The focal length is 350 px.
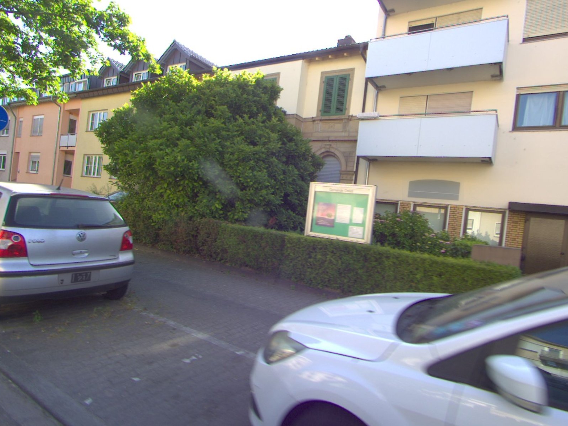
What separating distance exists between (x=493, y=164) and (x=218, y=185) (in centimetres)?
885

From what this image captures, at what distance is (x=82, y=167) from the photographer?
2566 centimetres

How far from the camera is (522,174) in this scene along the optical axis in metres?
10.8

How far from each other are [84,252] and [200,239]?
12.6ft

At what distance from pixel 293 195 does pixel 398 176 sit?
17.4ft

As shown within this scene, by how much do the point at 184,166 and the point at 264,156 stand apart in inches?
77.4

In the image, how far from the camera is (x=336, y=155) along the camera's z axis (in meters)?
14.5

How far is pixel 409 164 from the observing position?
12.7m

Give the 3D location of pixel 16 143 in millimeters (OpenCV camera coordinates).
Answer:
(-24004, -5955, 32635)

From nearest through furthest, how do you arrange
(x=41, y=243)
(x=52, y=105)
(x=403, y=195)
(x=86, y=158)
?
(x=41, y=243) → (x=403, y=195) → (x=86, y=158) → (x=52, y=105)

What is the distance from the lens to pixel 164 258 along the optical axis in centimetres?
848

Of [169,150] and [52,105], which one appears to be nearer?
[169,150]

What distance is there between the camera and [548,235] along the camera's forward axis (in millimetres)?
10346

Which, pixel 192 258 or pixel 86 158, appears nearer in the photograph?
pixel 192 258

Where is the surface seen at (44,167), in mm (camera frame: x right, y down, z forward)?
(-19089, -3512, 28884)

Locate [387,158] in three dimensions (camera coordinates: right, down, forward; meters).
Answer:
(3.76, -1.91, 12.68)

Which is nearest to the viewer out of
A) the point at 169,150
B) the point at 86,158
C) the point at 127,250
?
the point at 127,250

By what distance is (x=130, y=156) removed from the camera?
8.07 meters

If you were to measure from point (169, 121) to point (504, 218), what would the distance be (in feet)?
34.4

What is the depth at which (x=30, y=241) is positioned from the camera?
376 centimetres

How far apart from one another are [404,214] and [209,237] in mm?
5862

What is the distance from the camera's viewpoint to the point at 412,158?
12008 mm

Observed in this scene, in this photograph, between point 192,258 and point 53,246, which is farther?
point 192,258
